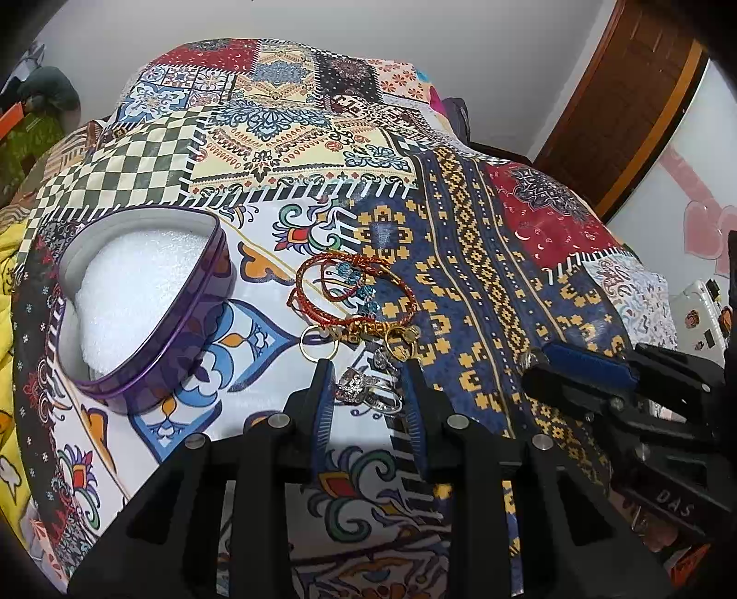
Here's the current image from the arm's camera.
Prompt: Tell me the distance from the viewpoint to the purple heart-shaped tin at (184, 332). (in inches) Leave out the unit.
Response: 3.7

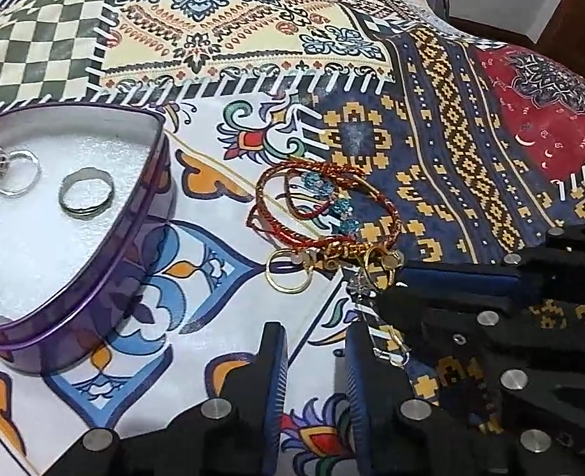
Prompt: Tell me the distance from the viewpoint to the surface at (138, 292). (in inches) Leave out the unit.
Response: 5.2

